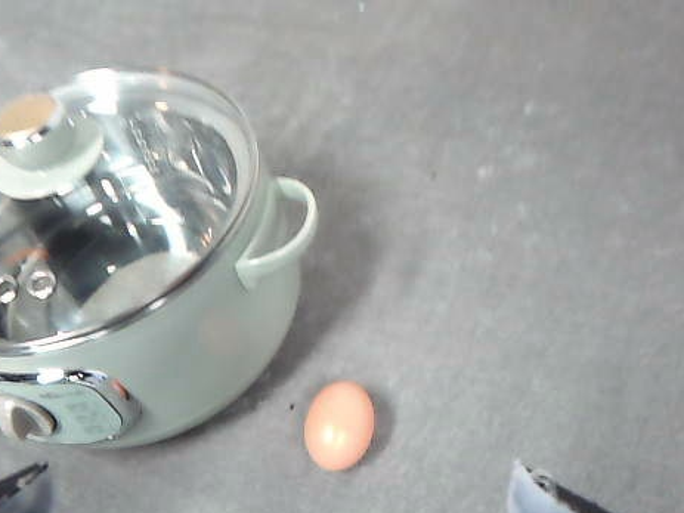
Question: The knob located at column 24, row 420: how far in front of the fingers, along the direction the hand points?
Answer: 0.234 m

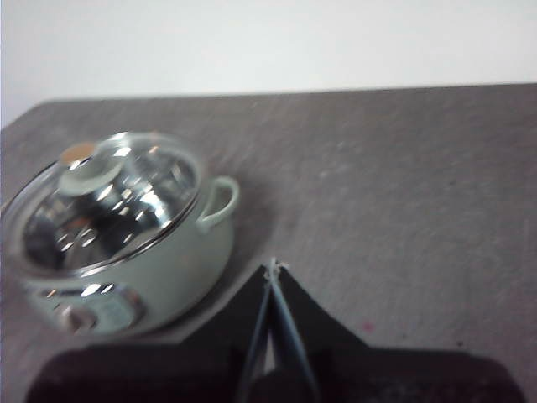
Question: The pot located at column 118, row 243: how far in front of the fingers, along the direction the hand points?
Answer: 0.351 m

